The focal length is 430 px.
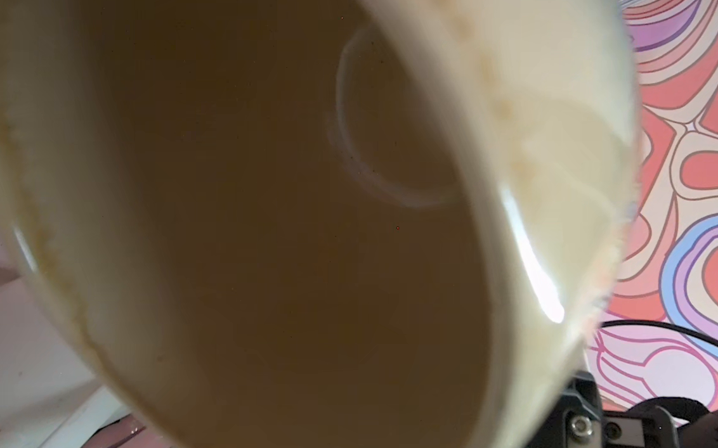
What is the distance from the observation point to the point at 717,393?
589 mm

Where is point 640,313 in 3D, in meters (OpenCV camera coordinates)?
(0.435, 0.129, 0.635)

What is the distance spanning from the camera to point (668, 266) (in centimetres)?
63.6

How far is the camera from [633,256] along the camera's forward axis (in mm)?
653

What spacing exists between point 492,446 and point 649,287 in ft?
2.414

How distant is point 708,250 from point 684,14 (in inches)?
15.70

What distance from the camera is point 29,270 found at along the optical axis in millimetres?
72

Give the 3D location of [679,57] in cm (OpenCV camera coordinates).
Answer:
(55.8, -27.0, 69.9)

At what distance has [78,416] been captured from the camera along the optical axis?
0.598ft

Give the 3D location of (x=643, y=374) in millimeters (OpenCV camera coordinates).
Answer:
(427, 209, 619)

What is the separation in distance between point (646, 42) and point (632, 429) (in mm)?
802

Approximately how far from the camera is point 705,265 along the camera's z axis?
2.044ft

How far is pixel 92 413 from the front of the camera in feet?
0.604

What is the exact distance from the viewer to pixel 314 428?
7.2 centimetres

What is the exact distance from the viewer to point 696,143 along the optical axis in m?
0.662
